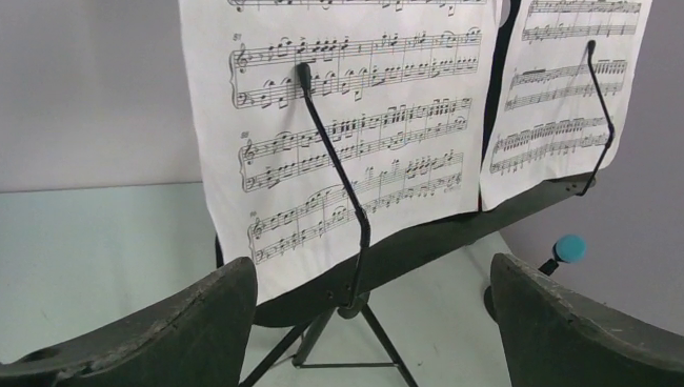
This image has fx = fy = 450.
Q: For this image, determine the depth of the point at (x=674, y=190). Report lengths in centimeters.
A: 74.2 cm.
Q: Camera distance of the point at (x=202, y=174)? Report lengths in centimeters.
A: 20.2 cm.
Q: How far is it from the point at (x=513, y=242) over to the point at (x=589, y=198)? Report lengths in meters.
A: 0.237 m.
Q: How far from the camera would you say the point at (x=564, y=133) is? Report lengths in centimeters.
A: 42.2 cm.
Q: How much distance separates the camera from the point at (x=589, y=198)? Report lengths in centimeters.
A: 88.7 cm.
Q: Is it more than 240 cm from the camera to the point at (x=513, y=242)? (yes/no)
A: No.
